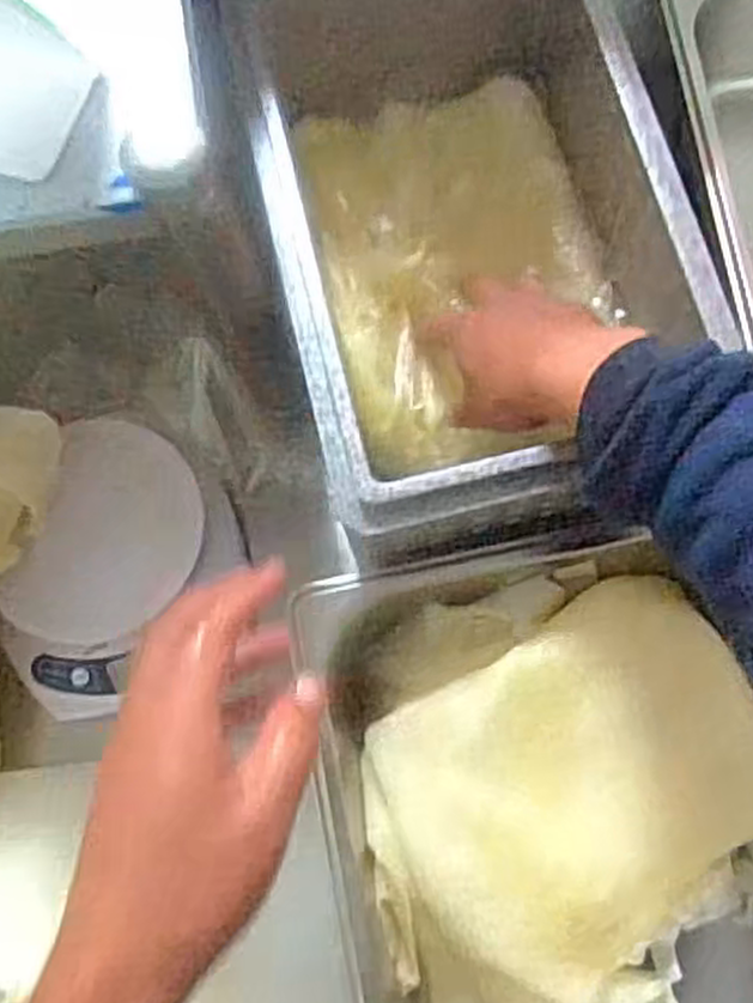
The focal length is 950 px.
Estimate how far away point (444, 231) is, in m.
0.572
